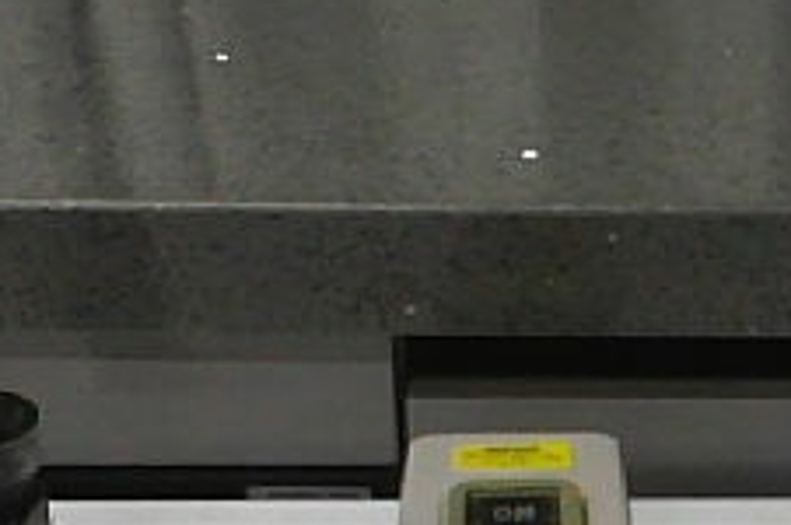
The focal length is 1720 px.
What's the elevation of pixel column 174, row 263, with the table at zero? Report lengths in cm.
8.0
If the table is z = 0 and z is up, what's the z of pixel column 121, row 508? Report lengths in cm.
0.0
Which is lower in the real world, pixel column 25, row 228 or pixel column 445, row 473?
pixel column 445, row 473
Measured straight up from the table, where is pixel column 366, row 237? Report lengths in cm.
8.8
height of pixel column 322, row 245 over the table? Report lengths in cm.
8.5
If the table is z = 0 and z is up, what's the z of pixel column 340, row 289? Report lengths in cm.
7.2
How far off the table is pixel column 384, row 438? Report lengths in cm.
1.8
